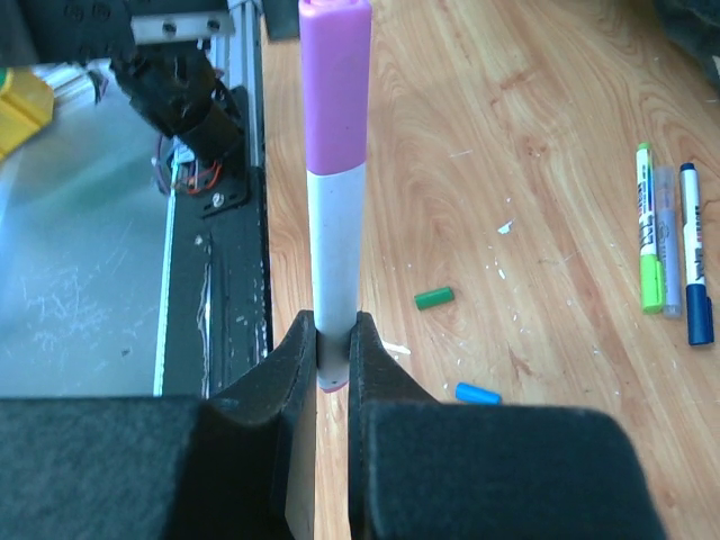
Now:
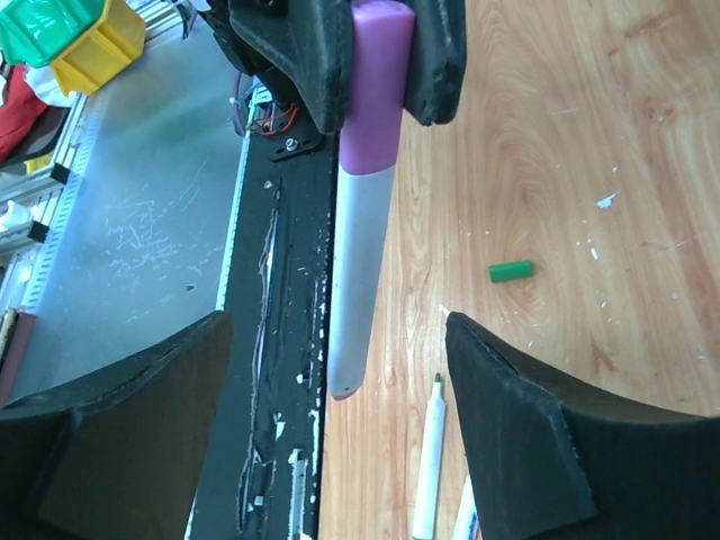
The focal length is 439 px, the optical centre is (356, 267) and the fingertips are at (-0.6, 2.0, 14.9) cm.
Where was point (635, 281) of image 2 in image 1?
[537, 294]
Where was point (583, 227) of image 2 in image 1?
[490, 252]
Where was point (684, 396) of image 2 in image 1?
[588, 387]
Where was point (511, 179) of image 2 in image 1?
[424, 216]
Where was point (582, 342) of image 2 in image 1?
[501, 353]
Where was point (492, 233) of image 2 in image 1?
[413, 265]
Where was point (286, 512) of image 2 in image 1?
out of view
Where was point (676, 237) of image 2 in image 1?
[564, 253]
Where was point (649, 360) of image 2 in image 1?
[557, 361]
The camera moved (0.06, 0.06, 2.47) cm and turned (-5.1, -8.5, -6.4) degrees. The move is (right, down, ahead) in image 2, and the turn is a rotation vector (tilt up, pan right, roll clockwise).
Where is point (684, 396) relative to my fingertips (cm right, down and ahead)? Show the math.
Match in image 1: (588, 387)
Lens distortion: small, but the point shifts too little to triangulate reliably
Estimated depth ≈ 25.4 cm
Right of the camera ≈ 19.2 cm
Down from the camera ≈ 7.6 cm
Offset = (right, down, depth) − fingertips = (19.2, 7.6, 25.4) − (-0.6, 2.0, 14.9) = (19.8, 5.6, 10.5) cm
Would closing now pinch that exact spot? no
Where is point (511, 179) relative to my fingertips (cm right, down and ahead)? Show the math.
Match in image 1: (424, 216)
Lens distortion: small
Corrected for the turn = (424, 216) rotated by (5.1, 8.5, 6.4) degrees = (502, 185)
Shift in x = 502 − 511 = -9 px, too small to triangulate
Estimated depth ≈ 36.0 cm
Right of the camera = (x − centre x) × depth ÷ focal length = (511 − 356) × 36.0 ÷ 439 = 12.7 cm
Down from the camera = (y − centre y) × depth ÷ focal length = (179 − 267) × 36.0 ÷ 439 = -7.2 cm
Offset = (right, down, depth) − fingertips = (12.7, -7.2, 36.0) − (-0.6, 2.0, 14.9) = (13.3, -9.2, 21.1) cm
Would closing now pinch that exact spot? no
